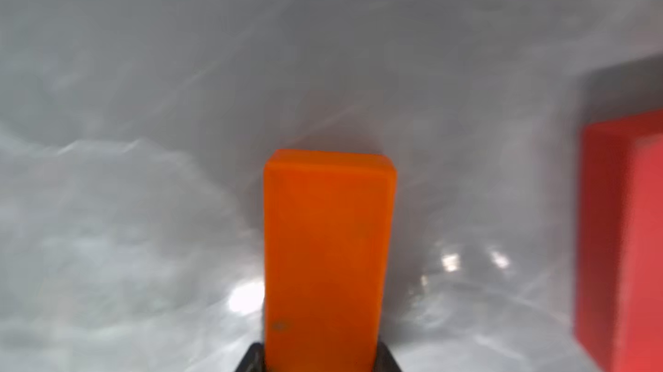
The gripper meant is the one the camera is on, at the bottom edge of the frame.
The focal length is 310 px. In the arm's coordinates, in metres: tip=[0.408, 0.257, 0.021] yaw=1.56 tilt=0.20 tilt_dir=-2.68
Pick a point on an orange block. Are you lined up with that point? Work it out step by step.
Orange block: pixel (327, 192)
Going straight down, the gripper lands at: (306, 362)
Gap right in the image ≈ 0.005 m
Gap up in the image ≈ 0.054 m
Image right, in the arm's axes = (cos(yaw), sin(yaw)) = (cos(1.56), sin(1.56)) = (0.011, 1.000)
Image up, in the arm's axes = (-sin(yaw), cos(yaw)) = (-1.000, 0.011)
Move = gap right × image right + gap up × image up = 0.005 × (0.011, 1.000) + 0.054 × (-1.000, 0.011) = (-0.054, 0.006) m
Goal = tip + move = (0.408, 0.257) + (-0.054, 0.006) = (0.354, 0.263) m
Distance to move = √((-0.054)² + 0.006²) = 0.054 m
Lined up (within 0.02 m)? 0.054 ≥ 0.02, so no
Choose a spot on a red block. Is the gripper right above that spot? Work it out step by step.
Red block: pixel (657, 277)
Going straight down, the gripper lands at: (306, 362)
Gap right in the image ≈ 0.081 m
Gap up in the image ≈ 0.037 m
Image right, in the arm's axes = (cos(yaw), sin(yaw)) = (cos(1.56), sin(1.56)) = (0.011, 1.000)
Image up, in the arm's axes = (-sin(yaw), cos(yaw)) = (-1.000, 0.011)
Move = gap right × image right + gap up × image up = 0.081 × (0.011, 1.000) + 0.037 × (-1.000, 0.011) = (-0.036, 0.081) m
Goal = tip + move = (0.408, 0.257) + (-0.036, 0.081) = (0.372, 0.338) m
Distance to move = √((-0.036)² + 0.081²) = 0.089 m
Lined up (within 0.02 m)? 0.089 ≥ 0.02, so no
